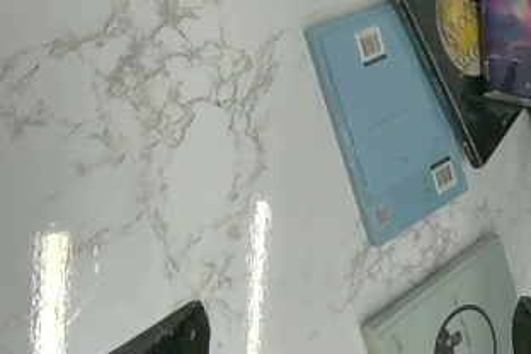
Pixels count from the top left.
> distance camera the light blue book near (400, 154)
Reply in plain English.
The depth of the light blue book near (400, 154) is 666 millimeters.
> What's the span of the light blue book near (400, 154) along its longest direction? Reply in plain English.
The estimate for the length of the light blue book near (400, 154) is 212 millimeters.
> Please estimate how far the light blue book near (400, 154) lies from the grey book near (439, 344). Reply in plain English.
The vector from the light blue book near (400, 154) to the grey book near (439, 344) has a length of 205 millimeters.
